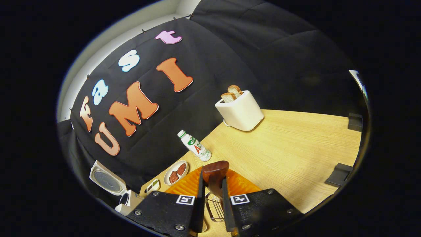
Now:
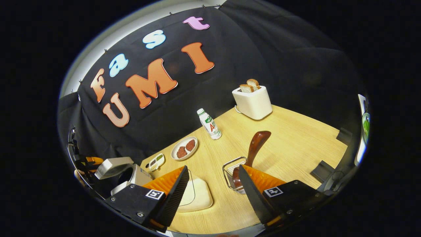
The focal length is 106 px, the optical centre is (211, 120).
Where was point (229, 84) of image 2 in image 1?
[213, 97]
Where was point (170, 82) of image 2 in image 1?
[151, 105]
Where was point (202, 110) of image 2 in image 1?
[182, 132]
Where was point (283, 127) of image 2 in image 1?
[279, 133]
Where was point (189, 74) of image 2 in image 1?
[168, 94]
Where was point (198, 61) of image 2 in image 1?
[175, 78]
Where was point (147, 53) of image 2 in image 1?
[124, 77]
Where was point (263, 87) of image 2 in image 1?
[247, 92]
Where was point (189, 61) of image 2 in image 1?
[166, 80]
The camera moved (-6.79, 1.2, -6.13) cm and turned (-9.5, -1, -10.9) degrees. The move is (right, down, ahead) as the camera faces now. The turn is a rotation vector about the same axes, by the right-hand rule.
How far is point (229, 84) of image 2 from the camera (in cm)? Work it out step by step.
Same point in image 1: (213, 97)
Lens distortion: too large to triangulate
Depth by eye ~ 74.2 cm
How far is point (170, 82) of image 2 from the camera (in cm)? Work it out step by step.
Same point in image 1: (151, 105)
Lens distortion: too large to triangulate
Depth by eye ~ 64.7 cm
